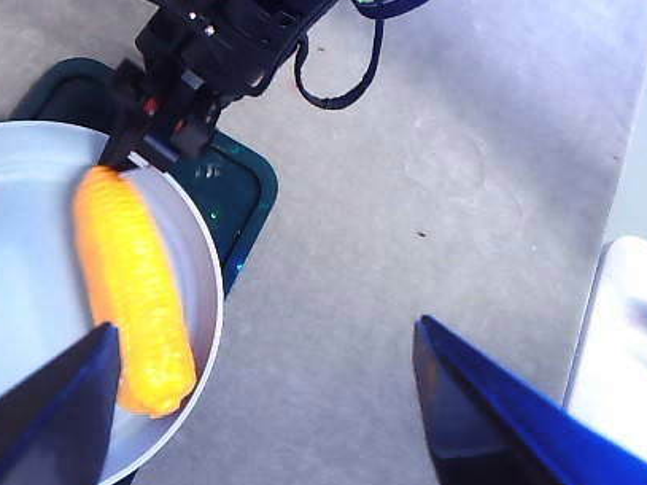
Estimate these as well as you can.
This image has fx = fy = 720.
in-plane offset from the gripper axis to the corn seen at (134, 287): left 3in and down 5in
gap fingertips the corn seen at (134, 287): 11in
